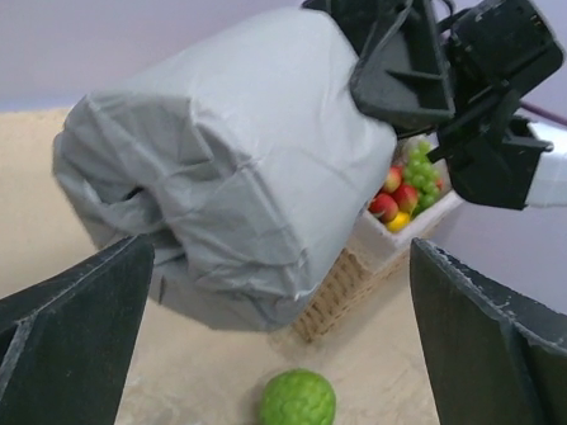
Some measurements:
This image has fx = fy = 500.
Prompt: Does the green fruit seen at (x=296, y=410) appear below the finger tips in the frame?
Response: yes

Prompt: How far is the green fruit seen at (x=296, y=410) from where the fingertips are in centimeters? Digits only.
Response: 36.1

